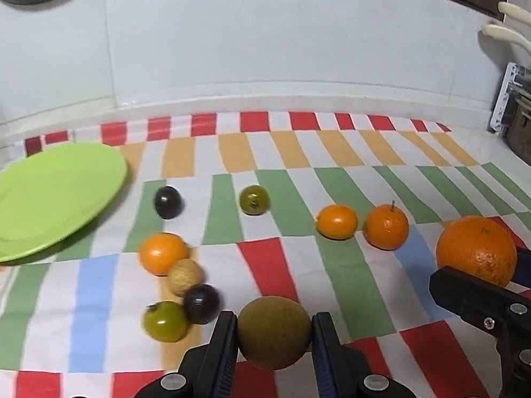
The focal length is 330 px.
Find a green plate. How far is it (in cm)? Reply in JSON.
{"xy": [54, 192], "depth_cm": 31.5}
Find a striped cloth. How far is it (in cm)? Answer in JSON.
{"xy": [36, 334], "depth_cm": 19.0}
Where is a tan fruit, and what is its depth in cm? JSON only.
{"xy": [273, 327], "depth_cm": 10.8}
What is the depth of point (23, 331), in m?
0.189
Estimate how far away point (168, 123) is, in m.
0.432
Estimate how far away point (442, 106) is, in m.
0.519
